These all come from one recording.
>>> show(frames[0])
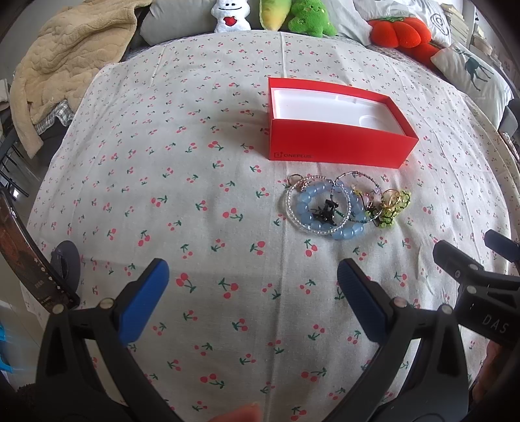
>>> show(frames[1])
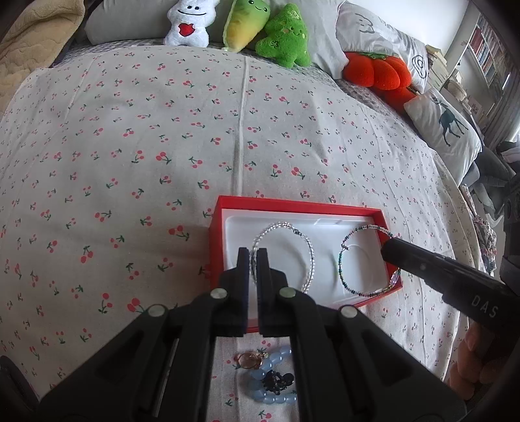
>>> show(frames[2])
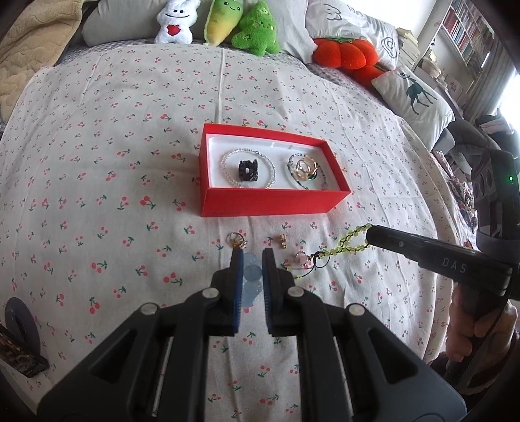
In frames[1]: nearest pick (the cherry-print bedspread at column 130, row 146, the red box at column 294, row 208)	The red box
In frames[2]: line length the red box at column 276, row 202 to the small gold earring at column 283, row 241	4.8 centimetres
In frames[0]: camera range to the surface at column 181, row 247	16.8 centimetres
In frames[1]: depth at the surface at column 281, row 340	14.8 centimetres
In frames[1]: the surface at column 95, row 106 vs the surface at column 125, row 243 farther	The surface at column 95, row 106
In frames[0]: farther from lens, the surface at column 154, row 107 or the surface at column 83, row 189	The surface at column 154, row 107
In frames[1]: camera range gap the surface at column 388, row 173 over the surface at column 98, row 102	13.4 centimetres
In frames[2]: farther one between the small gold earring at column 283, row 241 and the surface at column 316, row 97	The surface at column 316, row 97
